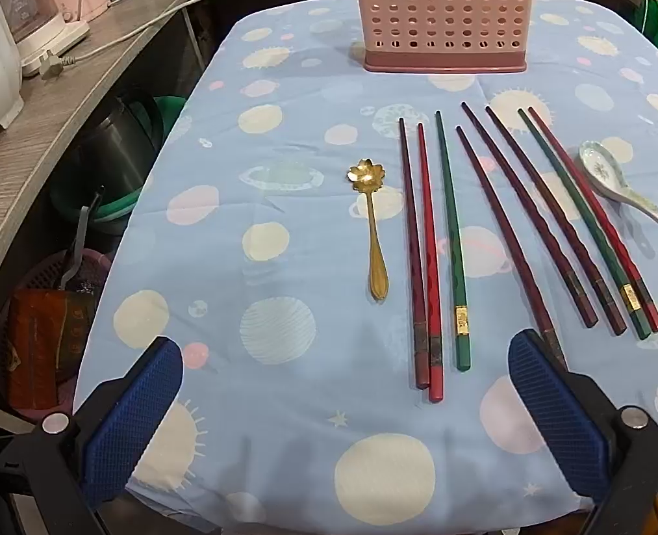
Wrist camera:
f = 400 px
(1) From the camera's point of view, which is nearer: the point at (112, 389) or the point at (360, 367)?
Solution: The point at (112, 389)
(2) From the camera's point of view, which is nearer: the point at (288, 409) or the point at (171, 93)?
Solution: The point at (288, 409)
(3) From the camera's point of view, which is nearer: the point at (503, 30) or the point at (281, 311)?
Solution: The point at (281, 311)
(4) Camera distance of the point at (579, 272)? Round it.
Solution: 23 centimeters
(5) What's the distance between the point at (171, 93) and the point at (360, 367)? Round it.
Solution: 78 centimeters
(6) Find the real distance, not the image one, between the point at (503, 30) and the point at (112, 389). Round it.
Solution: 44 centimeters
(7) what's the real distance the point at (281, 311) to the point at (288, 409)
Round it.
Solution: 6 centimeters
